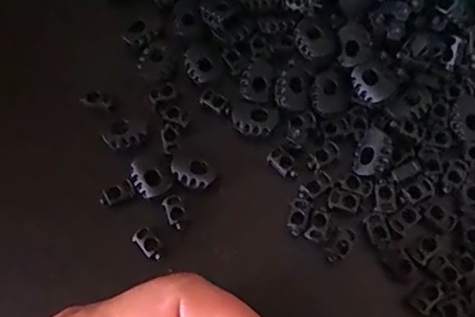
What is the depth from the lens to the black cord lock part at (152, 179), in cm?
22.4
